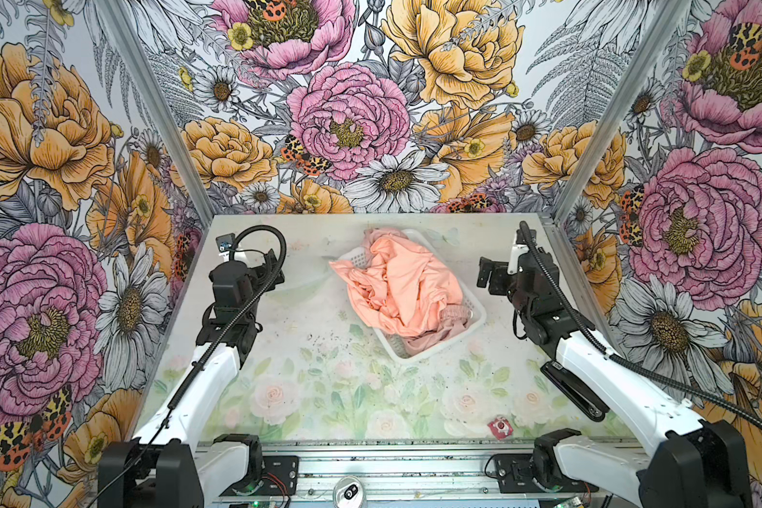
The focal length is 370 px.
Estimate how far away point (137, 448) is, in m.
0.416
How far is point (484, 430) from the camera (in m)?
0.817
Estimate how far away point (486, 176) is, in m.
1.163
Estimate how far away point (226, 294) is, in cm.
61.1
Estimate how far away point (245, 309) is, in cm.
56.5
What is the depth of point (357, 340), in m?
0.950
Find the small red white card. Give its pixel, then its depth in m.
(500, 428), 0.765 m
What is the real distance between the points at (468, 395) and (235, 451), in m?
0.521
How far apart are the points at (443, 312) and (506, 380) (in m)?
0.234
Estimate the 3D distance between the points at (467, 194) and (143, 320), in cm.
100.9
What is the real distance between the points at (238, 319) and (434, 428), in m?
0.518
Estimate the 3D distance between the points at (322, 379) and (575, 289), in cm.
77.1
